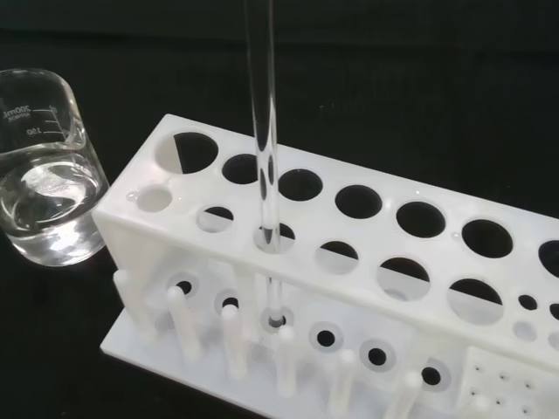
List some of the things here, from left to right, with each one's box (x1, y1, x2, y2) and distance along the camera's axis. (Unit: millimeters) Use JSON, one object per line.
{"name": "glass beaker", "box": [0, 69, 108, 266], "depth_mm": 277}
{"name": "white test tube rack", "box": [93, 115, 559, 419], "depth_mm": 211}

